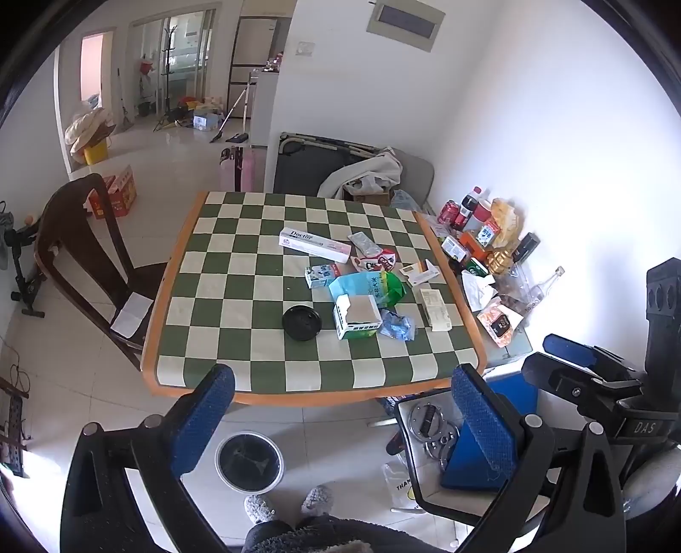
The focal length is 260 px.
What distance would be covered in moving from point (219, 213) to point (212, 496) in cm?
118.3

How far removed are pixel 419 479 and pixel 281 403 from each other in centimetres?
57.1

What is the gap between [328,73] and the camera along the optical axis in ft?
3.419

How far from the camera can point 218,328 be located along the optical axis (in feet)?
1.806

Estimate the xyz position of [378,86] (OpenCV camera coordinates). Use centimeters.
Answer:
(19.5, -111.1, 110.3)

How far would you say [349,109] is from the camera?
1219 millimetres

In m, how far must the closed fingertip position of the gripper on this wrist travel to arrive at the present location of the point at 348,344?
0.491

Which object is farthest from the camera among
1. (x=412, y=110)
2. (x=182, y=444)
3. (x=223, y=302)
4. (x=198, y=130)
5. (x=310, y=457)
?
(x=198, y=130)

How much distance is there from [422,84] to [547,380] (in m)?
1.559

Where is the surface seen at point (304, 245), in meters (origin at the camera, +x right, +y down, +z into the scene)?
(-0.112, -0.127, 0.743)

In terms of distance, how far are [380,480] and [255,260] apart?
1138 millimetres

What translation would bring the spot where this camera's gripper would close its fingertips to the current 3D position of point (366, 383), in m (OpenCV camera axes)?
(0.054, 0.182, 0.443)

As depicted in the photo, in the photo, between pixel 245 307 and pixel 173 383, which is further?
pixel 245 307

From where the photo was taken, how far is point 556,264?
67.3 centimetres

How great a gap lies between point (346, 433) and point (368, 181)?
1309 mm

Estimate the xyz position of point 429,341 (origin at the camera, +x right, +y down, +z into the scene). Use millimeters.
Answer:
(236, 141, 674)

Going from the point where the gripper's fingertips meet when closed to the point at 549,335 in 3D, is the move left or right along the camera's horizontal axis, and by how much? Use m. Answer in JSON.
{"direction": "right", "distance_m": 0.195}

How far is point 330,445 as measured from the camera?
1077mm

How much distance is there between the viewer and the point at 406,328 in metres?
0.641

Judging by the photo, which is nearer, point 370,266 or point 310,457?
point 370,266

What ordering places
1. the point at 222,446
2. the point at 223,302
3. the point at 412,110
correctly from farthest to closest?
the point at 412,110, the point at 222,446, the point at 223,302

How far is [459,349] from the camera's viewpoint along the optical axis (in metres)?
0.680

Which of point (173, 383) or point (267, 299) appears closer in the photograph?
point (173, 383)

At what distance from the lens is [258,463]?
2.827 ft

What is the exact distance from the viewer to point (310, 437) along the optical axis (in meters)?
1.080

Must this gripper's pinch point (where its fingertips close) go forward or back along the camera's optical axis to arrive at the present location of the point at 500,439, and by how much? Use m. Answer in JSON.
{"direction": "back", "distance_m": 0.058}

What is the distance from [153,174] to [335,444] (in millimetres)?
2854
